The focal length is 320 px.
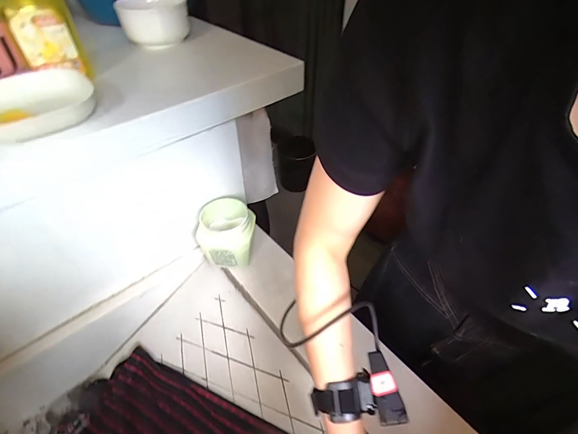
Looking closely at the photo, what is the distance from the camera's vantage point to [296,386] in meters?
0.488

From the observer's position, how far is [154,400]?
0.542m

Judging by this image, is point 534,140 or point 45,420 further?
point 45,420

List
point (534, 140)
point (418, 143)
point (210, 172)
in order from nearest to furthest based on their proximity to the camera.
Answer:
1. point (534, 140)
2. point (418, 143)
3. point (210, 172)

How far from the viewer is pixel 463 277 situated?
25.2 centimetres

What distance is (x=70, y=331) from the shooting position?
0.500 m

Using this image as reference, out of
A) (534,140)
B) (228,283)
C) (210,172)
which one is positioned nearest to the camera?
(534,140)

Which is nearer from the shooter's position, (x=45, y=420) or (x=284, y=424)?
(x=284, y=424)

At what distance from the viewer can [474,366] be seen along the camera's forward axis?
39.8 centimetres

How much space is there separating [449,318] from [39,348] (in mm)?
581

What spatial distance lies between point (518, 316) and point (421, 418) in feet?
0.913

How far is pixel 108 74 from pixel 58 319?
41.3 cm

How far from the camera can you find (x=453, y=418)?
40.4 centimetres

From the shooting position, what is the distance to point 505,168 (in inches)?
7.13

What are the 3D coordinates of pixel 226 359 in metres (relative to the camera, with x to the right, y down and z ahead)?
(-0.105, 0.240, 0.541)

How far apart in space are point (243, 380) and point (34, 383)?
366mm

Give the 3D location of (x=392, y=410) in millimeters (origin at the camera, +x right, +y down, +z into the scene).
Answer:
(105, 196, 327)

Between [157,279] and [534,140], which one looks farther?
[157,279]

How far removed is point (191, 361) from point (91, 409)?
19.4 centimetres

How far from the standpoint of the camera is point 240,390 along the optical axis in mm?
513

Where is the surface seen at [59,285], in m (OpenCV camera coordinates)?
(-0.333, 0.099, 0.467)

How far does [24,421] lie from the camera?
54.0 cm

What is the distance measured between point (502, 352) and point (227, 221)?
0.446m
